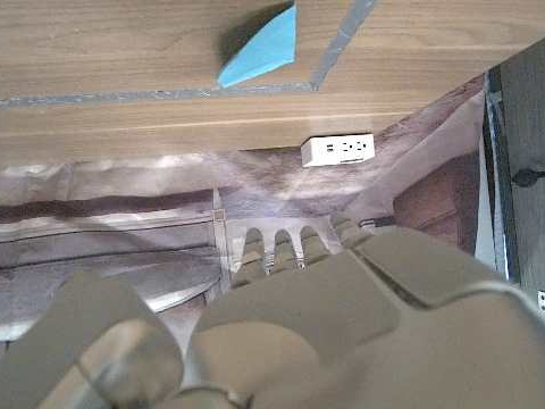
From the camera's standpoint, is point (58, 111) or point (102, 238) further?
point (102, 238)

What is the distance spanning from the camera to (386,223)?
0.639 meters

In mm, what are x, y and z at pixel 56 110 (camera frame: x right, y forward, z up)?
(-264, 298, 105)

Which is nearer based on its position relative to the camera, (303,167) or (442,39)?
(442,39)

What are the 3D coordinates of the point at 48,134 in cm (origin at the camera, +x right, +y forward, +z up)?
(-33.5, 36.3, 9.6)

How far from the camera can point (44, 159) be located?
46.9 cm

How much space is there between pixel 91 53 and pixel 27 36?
40mm

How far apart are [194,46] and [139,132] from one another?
234 mm

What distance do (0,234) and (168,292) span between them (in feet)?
1.093

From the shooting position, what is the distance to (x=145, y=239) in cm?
53.2

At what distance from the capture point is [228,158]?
0.591 meters

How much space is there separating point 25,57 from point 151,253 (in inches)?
15.27

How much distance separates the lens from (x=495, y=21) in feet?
0.803

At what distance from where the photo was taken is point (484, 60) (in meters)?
0.316

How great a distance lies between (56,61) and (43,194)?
0.404 meters

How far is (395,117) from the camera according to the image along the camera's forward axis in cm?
49.2

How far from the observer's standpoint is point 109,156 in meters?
0.504

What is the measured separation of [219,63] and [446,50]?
0.238 metres

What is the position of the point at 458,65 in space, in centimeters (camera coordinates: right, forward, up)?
(21.8, 31.6, 15.1)

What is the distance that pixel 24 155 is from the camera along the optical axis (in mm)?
438

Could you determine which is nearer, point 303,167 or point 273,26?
point 273,26

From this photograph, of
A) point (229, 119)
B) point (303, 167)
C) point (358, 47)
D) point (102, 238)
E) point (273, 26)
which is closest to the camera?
point (273, 26)

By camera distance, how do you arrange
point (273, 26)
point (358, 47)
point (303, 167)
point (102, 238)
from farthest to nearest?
point (303, 167), point (102, 238), point (358, 47), point (273, 26)
